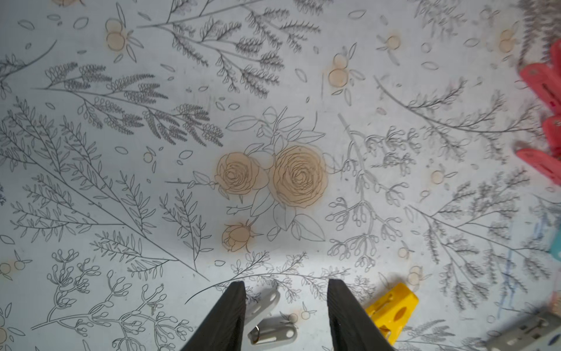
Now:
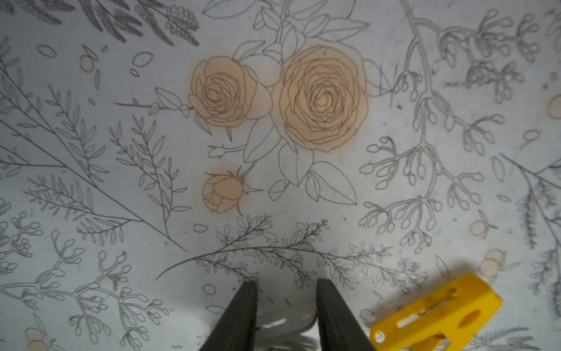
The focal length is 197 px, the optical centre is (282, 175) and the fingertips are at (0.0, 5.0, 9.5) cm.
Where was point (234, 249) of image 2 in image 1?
[243, 276]
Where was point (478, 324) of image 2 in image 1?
[406, 317]
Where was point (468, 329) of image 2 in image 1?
[400, 321]
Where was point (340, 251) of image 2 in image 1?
[316, 274]
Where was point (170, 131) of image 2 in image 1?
[202, 198]
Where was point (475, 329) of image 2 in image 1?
[405, 321]
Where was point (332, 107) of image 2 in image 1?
[306, 180]
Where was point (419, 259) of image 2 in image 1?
[368, 276]
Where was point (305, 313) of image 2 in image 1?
[294, 321]
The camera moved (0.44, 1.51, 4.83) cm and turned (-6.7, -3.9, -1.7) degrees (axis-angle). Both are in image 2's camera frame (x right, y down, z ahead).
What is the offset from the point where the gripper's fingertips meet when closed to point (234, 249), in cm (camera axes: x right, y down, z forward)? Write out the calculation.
In image 1: (243, 276)
Lens distortion: small
Without the rotation = (243, 276) rotated by (6.7, 3.9, 1.7) degrees = (256, 247)
Parallax in x = 256 - 234 = 22 px
Pixels from centre = 256 - 282 = -26 px
Depth = (focal length × move right - pixels from centre × move ahead) / parallax = (197 × 0.44 - (-26) × 4.83) / 22 = (86.68 - (-125.58)) / 22 = 212.26 / 22 = 9.6 cm
Right of the camera ≈ -2.3 cm
Down from the camera ≈ 3.4 cm
Offset = (right, down, depth) - fingertips = (-2.3, 3.4, 9.6) - (0.0, 5.0, 9.5) = (-2.3, -1.6, 0.1) cm
Between the fingers? maybe
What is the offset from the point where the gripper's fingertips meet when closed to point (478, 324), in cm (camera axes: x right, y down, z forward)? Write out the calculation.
In image 1: (406, 317)
Lens distortion: small
Without the rotation = (406, 317) rotated by (6.7, 3.9, 1.7) degrees = (411, 293)
Parallax in x = 411 - 478 = -67 px
Pixels from centre = 411 - 282 = 129 px
Depth = (focal length × move right - pixels from centre × move ahead) / parallax = (197 × 0.44 - 129 × 4.83) / (-67) = (86.68 - 623.07) / (-67) = -536.39 / (-67) = 8.0 cm
Right of the camera ≈ 8.0 cm
Down from the camera ≈ 5.7 cm
Offset = (right, down, depth) - fingertips = (8.0, 5.7, 8.0) - (0.0, 5.0, 9.5) = (8.0, 0.7, -1.5) cm
Between the fingers? no
